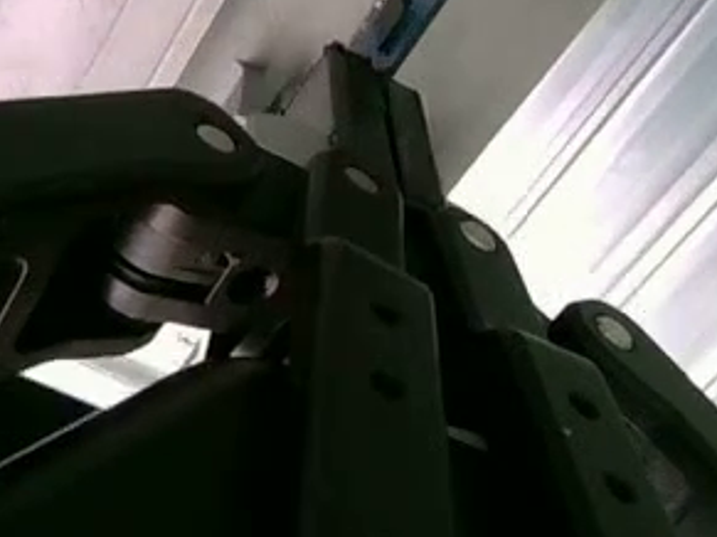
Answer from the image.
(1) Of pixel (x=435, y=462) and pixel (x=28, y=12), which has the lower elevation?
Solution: Pixel (x=28, y=12).
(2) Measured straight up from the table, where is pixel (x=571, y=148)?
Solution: 0.0 cm.
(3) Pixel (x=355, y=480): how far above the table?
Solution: 15.4 cm.
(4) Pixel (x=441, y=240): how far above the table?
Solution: 10.1 cm.
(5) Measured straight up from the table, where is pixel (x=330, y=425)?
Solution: 14.8 cm.
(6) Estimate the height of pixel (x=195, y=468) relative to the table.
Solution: 15.0 cm.
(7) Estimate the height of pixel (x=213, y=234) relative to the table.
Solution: 11.3 cm.
